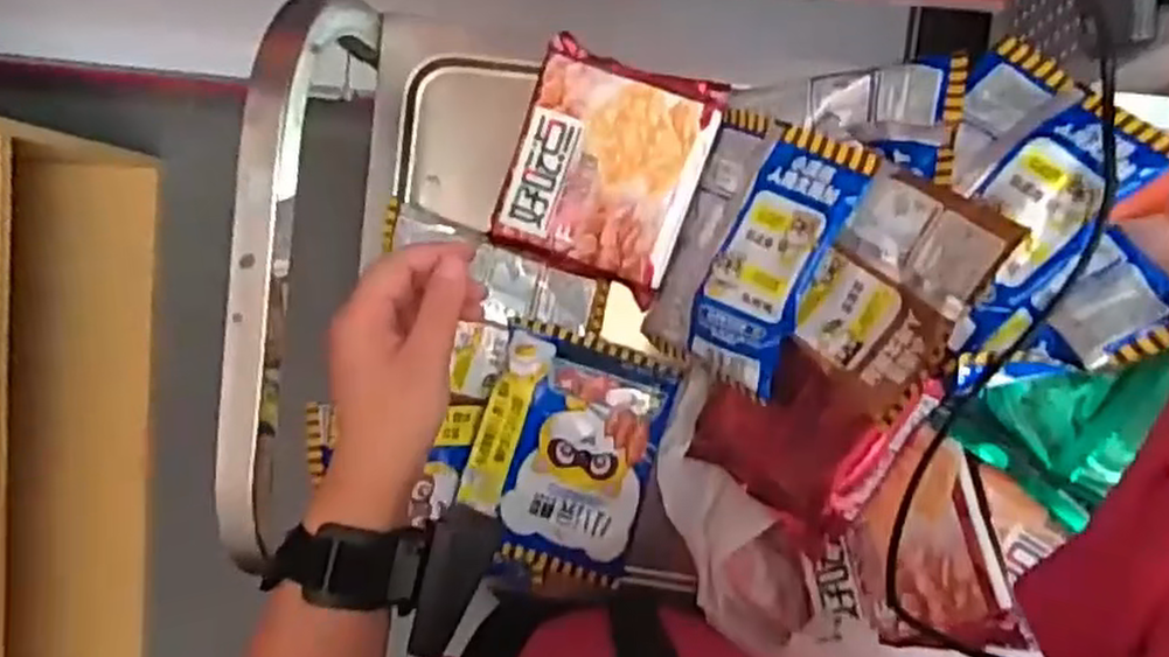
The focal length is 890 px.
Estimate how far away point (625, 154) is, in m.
0.573
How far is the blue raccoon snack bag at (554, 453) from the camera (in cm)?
62.2
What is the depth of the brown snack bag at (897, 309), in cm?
50.4
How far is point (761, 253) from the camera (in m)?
0.536
